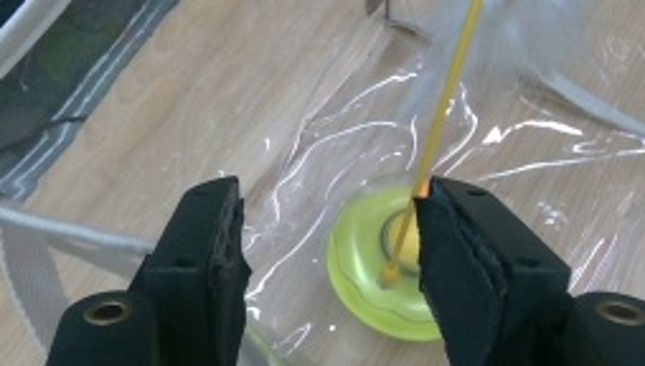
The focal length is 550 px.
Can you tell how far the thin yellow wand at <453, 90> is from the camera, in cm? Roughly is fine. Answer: approximately 36 centimetres
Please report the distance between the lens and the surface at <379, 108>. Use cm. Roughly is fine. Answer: approximately 36 centimetres
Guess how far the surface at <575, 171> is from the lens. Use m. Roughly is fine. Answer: approximately 0.33 metres
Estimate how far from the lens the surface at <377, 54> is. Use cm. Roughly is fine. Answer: approximately 38 centimetres
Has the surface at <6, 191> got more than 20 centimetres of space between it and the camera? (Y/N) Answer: Y
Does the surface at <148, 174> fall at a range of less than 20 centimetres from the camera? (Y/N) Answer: N
